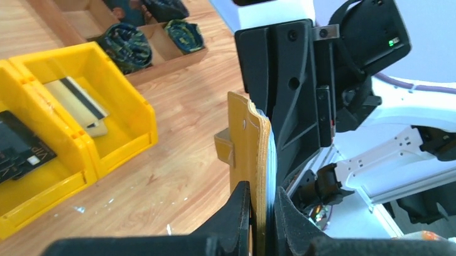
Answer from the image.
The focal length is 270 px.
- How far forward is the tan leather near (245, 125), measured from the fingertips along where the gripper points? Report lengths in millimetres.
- 18 mm
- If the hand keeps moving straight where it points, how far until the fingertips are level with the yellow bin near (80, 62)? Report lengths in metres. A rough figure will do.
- 0.30 m
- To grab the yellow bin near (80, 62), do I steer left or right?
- left
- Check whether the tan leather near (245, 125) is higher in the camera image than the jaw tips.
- yes
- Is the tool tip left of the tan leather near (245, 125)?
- no
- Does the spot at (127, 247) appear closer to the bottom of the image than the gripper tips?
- yes
